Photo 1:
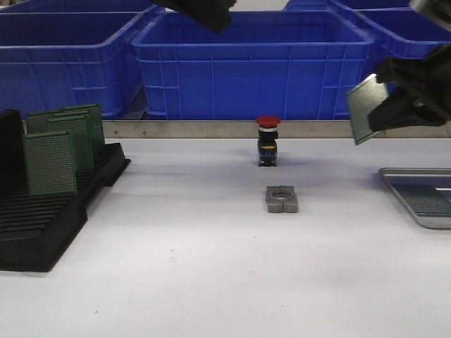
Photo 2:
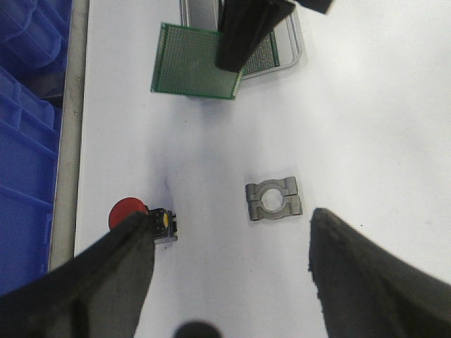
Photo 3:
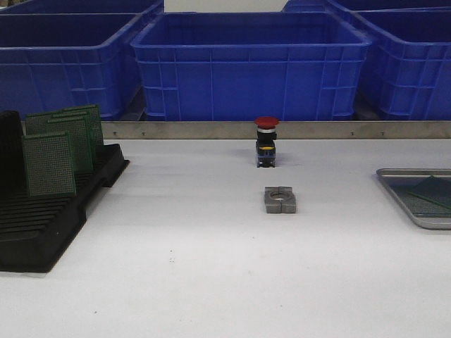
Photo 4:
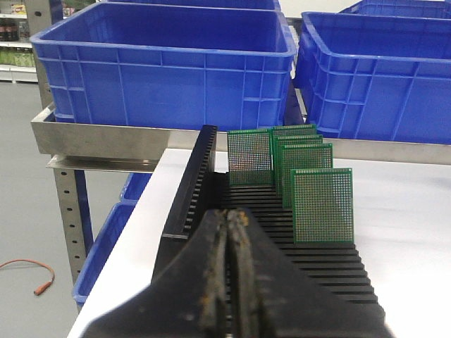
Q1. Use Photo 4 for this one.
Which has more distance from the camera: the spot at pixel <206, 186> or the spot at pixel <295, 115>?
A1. spot at pixel <295, 115>

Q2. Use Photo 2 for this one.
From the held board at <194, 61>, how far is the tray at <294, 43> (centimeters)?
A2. 17.2

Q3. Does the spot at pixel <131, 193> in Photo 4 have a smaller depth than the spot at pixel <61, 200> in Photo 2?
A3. nope

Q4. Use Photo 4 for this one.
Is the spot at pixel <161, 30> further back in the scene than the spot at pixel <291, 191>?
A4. yep

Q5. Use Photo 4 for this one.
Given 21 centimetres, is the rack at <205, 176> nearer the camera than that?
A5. nope

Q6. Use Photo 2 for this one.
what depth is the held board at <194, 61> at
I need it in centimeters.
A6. 29.3

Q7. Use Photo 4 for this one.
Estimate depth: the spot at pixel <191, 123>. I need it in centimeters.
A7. 61.2

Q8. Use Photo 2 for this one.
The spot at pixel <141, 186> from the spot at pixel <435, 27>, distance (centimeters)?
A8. 37.0

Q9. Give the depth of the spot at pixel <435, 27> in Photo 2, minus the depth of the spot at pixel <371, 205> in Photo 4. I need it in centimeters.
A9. -11.1

